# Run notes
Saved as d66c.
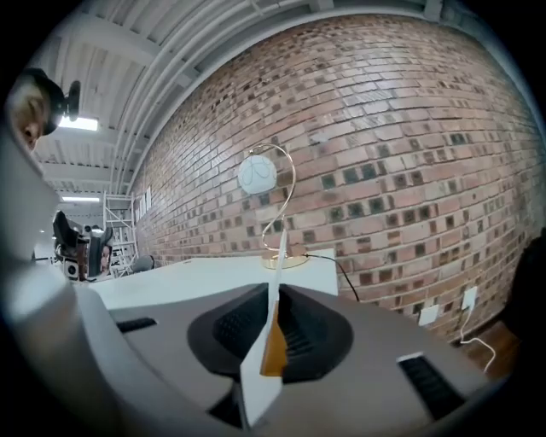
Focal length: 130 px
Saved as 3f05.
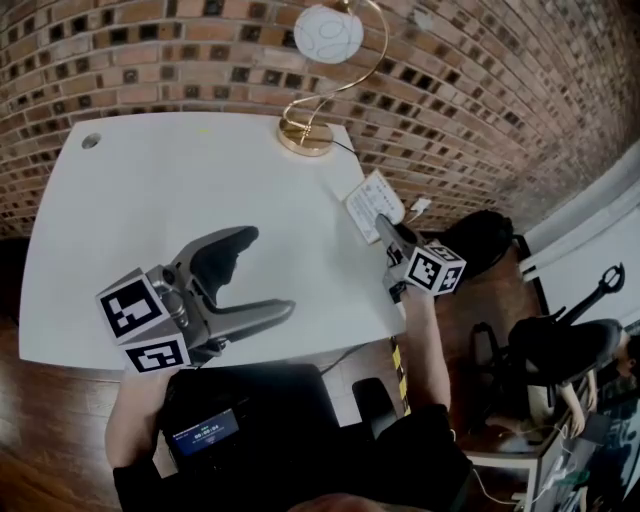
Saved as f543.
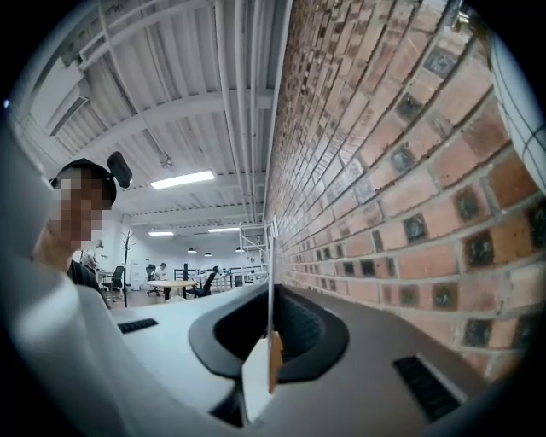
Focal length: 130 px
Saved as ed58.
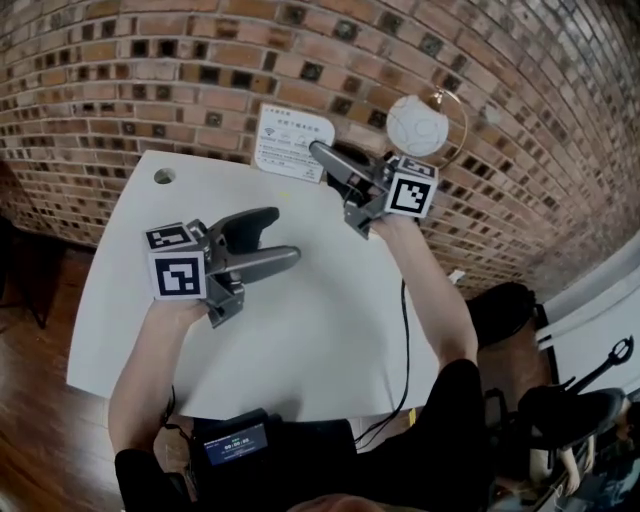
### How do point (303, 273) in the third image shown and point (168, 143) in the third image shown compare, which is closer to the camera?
point (303, 273) in the third image shown

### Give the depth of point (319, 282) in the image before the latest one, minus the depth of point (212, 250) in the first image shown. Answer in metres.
-0.169 m

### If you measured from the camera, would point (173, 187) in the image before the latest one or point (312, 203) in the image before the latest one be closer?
point (312, 203) in the image before the latest one

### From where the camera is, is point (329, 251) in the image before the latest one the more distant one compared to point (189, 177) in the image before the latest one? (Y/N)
N

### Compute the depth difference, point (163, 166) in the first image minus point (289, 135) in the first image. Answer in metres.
~0.563 m

